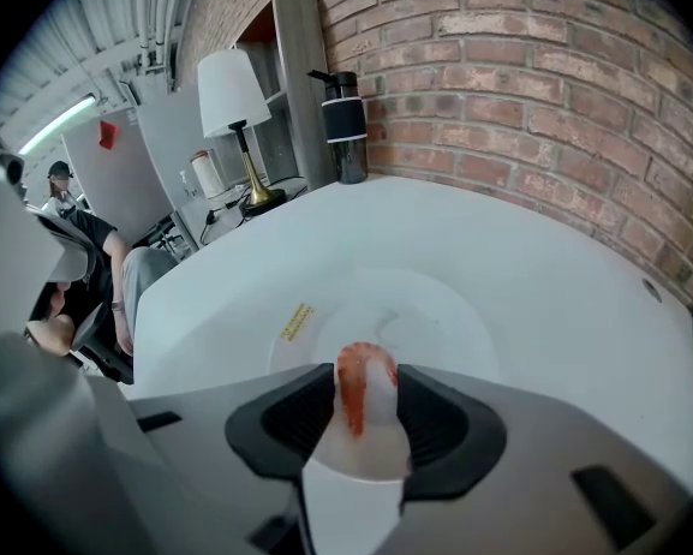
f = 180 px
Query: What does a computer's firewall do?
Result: A firewall filters network traffic and blocks connections that its rules don't allow.
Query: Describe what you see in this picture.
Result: A gripper with black fingers reaches over a white table toward an orange shrimp-like item at a white plate, with a bottle, a lamp, a brick wall and a seated person in the background.
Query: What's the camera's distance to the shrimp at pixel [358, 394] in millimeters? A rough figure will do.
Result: approximately 101 mm
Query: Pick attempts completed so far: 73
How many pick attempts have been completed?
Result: 73 pick attempts
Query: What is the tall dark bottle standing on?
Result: The bottle is standing on the white table, next to the brick wall.
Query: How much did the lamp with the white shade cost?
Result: The photo can't tell me what the lamp cost.
